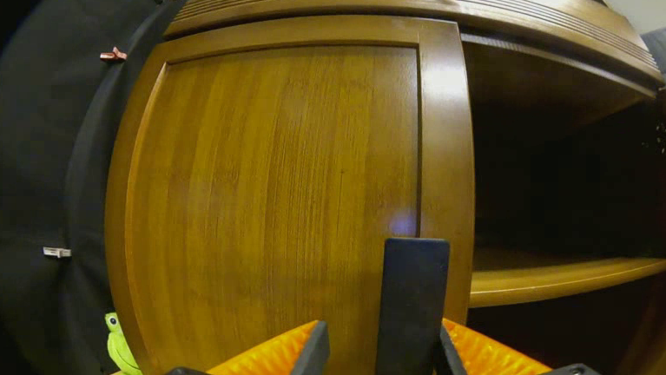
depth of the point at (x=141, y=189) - 0.19 meters
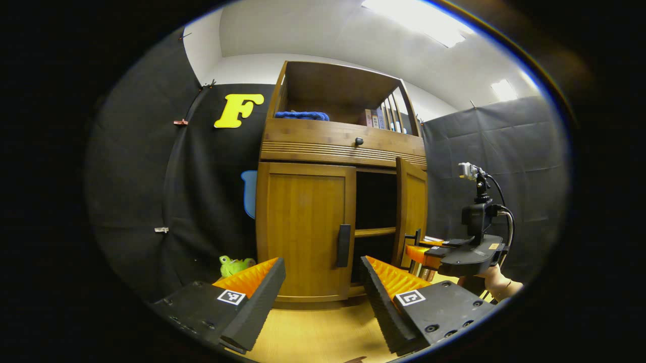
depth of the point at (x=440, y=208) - 1.09 meters
